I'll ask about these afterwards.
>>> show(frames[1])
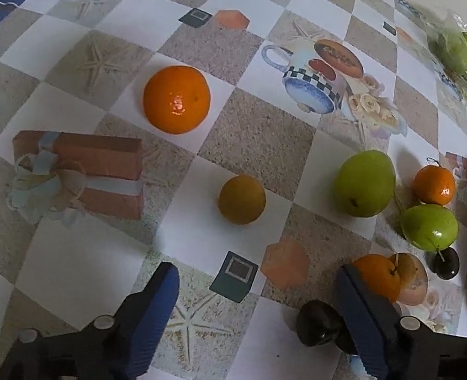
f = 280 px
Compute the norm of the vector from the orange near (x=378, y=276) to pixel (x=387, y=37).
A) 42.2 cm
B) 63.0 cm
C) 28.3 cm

C)

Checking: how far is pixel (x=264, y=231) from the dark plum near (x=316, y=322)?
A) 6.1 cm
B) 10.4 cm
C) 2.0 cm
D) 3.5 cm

A)

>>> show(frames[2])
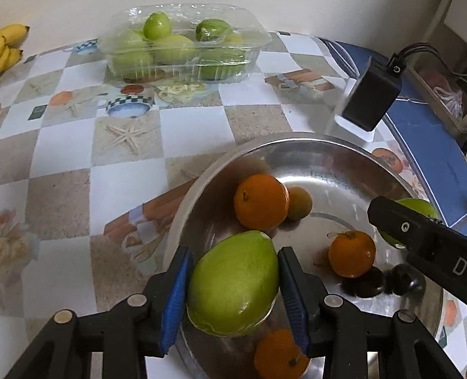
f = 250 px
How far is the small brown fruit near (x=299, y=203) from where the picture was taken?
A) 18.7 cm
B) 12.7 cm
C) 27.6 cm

A)

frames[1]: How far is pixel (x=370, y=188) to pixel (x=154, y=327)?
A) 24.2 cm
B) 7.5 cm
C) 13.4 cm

C)

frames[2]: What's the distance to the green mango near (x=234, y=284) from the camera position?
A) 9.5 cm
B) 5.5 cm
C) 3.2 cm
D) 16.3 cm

A)

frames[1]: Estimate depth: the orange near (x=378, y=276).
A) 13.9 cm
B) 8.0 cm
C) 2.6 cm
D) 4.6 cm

A)

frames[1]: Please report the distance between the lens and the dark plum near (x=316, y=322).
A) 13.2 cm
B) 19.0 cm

A)

